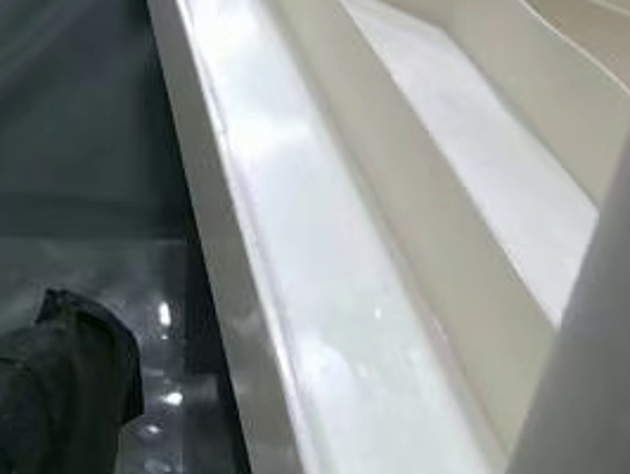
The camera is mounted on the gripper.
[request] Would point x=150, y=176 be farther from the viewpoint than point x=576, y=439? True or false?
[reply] true
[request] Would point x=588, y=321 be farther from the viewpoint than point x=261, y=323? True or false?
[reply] false
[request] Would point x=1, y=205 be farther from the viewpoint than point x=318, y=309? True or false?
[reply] true
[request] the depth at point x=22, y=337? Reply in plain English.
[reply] Close to 9.1 cm.
